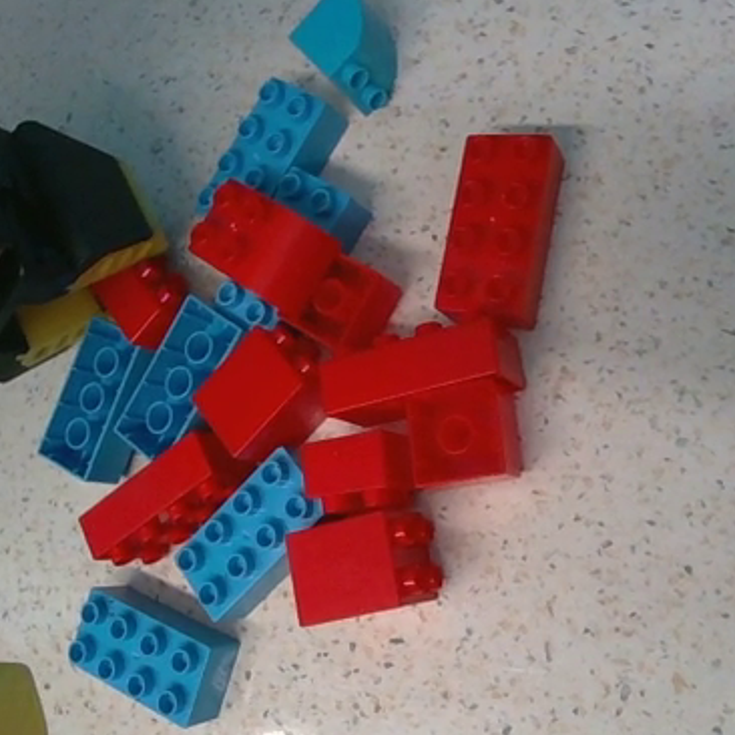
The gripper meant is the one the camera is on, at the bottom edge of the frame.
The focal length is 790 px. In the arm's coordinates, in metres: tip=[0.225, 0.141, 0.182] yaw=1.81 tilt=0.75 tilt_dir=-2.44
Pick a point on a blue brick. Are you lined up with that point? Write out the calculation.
Blue brick: at (147, 651)
Where the gripper would land if lowered straight down: (638, 616)
Gap right in the picture ≈ -0.177 m
Gap up in the picture ≈ -0.014 m
Picture right, in the arm's axes = (cos(yaw), sin(yaw)) = (cos(1.81), sin(1.81)) = (-0.237, 0.972)
Picture up, in the arm's axes = (-sin(yaw), cos(yaw)) = (-0.972, -0.237)
Move = gap right * picture right + gap up * picture up = -0.177 * (-0.237, 0.972) + (-0.014) * (-0.972, -0.237) = (0.056, -0.169) m
New position = tip + move = (0.225, 0.141) + (0.056, -0.169) = (0.281, -0.028) m
Length of the move = sqrt(0.056^2 + (-0.169)^2) = 0.178 m
Lined up (within 0.02 m)? 0.178 >= 0.02, so no
